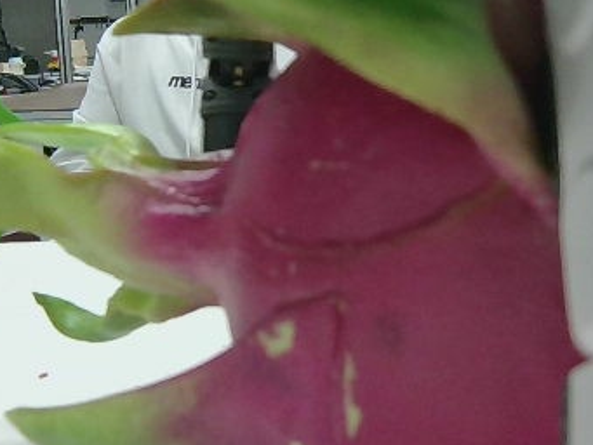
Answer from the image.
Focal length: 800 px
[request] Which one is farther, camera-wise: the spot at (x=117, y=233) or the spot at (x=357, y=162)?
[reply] the spot at (x=117, y=233)
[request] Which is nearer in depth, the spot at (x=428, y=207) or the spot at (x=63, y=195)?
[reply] the spot at (x=428, y=207)
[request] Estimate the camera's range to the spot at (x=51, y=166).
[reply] 0.137 metres
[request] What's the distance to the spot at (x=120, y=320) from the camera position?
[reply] 0.181 metres
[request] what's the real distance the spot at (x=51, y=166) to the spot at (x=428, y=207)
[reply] 0.069 metres
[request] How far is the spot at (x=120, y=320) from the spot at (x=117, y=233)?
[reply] 0.059 metres
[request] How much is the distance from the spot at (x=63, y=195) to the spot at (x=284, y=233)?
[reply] 0.044 metres
